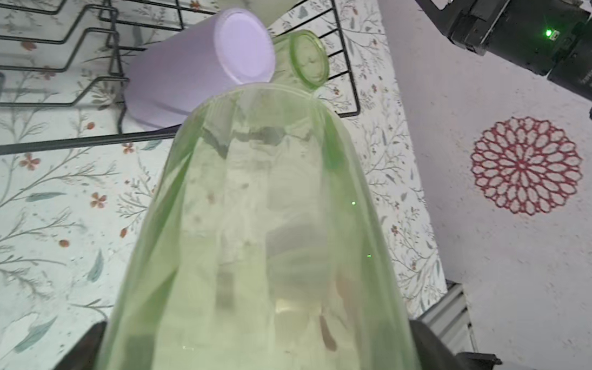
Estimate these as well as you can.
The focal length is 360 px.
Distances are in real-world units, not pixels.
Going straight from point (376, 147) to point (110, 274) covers 49.2 centimeters.
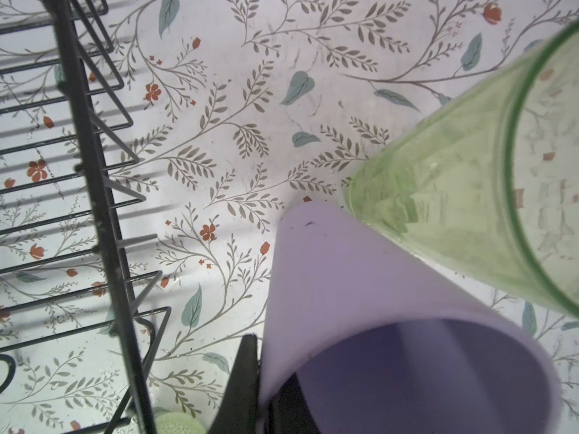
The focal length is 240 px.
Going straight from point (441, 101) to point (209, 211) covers 21.1 centimeters.
